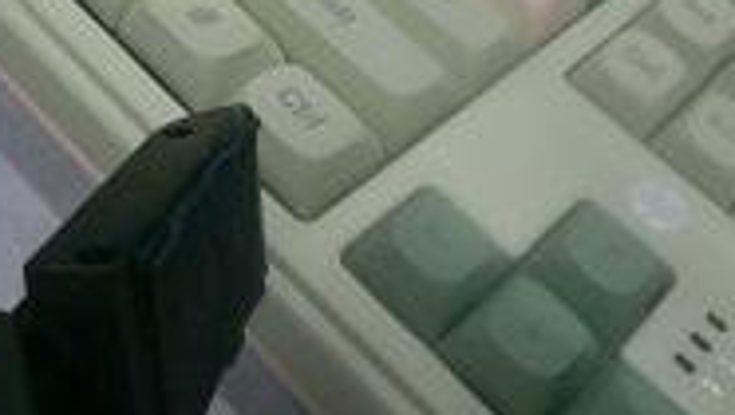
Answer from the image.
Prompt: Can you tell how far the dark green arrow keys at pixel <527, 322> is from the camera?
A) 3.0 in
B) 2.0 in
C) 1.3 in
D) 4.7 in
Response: D

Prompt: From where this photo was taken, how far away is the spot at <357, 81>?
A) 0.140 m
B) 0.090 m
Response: A

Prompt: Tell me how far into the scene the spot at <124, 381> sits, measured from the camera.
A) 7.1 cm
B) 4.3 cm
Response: A

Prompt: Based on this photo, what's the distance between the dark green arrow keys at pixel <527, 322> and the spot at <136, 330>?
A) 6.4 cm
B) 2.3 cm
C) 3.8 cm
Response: A

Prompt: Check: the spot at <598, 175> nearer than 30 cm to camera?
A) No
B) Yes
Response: B

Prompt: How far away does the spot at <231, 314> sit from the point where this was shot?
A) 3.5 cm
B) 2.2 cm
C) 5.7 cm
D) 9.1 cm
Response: D

